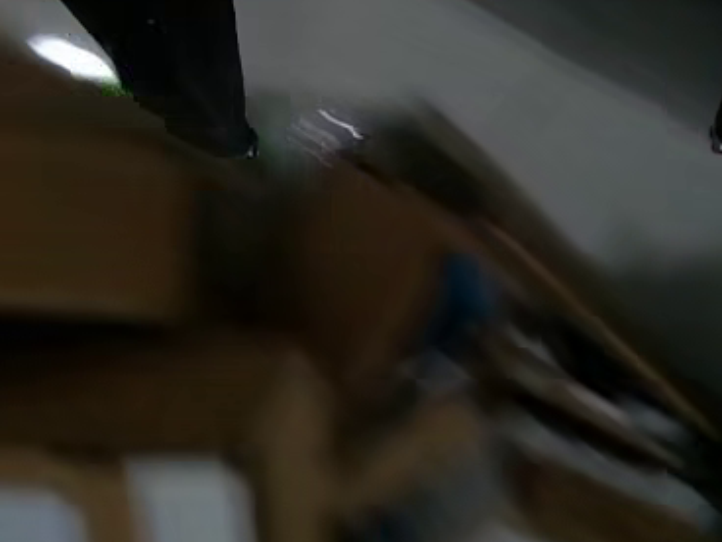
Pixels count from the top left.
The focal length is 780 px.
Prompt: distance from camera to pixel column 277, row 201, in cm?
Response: 76.0 cm.

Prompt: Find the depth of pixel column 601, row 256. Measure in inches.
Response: 34.8 in.

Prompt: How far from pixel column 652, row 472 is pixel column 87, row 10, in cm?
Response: 87.8 cm.

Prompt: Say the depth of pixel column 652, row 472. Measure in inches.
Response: 33.2 in.

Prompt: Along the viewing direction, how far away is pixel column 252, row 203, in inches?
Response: 29.9 in.

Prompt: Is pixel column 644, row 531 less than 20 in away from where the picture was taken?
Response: No.

